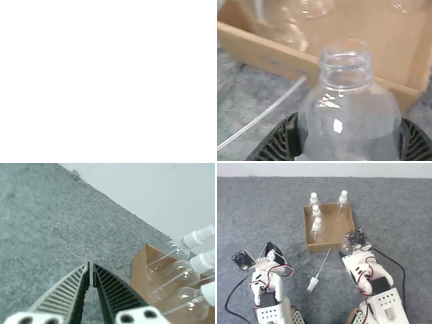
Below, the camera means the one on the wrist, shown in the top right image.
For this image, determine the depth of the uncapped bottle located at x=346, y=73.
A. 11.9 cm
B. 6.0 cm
A
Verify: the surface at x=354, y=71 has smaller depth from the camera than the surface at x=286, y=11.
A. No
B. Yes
B
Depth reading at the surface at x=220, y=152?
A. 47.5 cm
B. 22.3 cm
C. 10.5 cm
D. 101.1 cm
B
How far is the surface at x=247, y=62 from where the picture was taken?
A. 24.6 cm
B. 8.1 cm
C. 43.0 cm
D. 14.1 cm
A
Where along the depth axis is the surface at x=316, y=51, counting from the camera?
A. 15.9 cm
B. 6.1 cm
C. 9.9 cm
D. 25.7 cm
D
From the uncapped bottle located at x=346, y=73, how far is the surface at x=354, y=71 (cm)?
0.4 cm.
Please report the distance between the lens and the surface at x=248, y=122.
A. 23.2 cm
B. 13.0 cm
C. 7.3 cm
A
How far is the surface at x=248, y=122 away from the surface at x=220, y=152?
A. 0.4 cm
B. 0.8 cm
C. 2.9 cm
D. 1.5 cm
C
